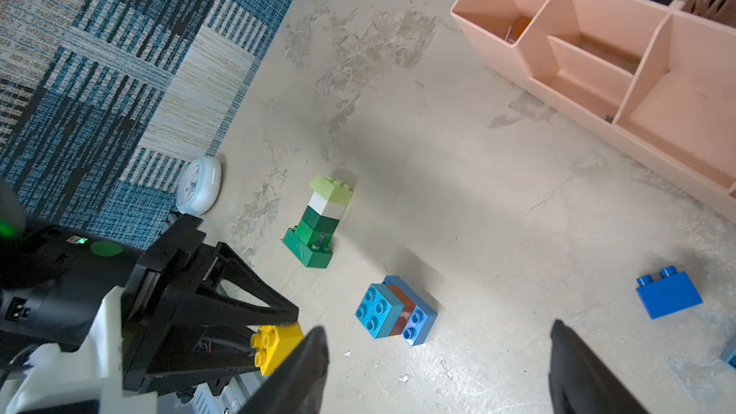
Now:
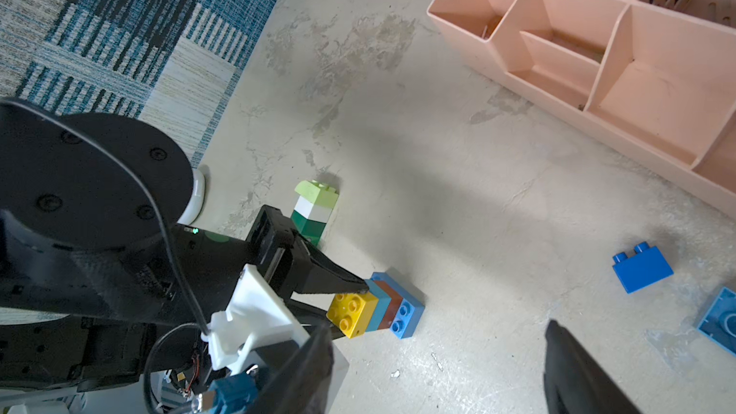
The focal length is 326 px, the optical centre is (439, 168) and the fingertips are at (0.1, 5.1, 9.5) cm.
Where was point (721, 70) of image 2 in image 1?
out of view
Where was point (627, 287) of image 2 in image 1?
[651, 313]
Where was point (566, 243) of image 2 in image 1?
[586, 259]
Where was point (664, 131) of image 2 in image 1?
[699, 149]
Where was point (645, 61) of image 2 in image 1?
[682, 73]
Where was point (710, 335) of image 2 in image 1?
out of view
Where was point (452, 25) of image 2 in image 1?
[476, 27]
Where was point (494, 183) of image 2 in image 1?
[512, 191]
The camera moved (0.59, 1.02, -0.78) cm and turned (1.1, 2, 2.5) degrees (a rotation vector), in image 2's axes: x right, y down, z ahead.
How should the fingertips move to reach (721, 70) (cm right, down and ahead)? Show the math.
In image 1: out of view, so can't triangulate
Estimated depth: about 20.6 cm
Right of the camera: about 17.9 cm
Down from the camera: about -5.8 cm
Offset = (right, down, depth) - fingertips = (17.9, -5.8, 20.6) - (0.1, 5.1, 9.5) = (17.8, -10.9, 11.1) cm
Would the fingertips close on that exact spot? no
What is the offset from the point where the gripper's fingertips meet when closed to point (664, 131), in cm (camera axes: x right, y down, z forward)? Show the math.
In image 1: (699, 149)
Lens distortion: small
Without the rotation = (699, 149) rotated by (-1.1, -2, -2.5) degrees = (680, 145)
Disparity in x = 680 - 664 = 16 px
Pixels from centre = 680 - 439 = 241 px
Depth = (focal length * move right - pixels from centre * move ahead) / disparity = (326 * 0.59 - 241 * (-0.78)) / 16 = (192.34 - (-187.98)) / 16 = 380.32 / 16 = 23.8 cm
Right of the camera: about 16.5 cm
Down from the camera: about -2.5 cm
Offset = (right, down, depth) - fingertips = (16.5, -2.5, 23.8) - (0.1, 5.1, 9.5) = (16.4, -7.6, 14.3) cm
Would the fingertips close on that exact spot? no
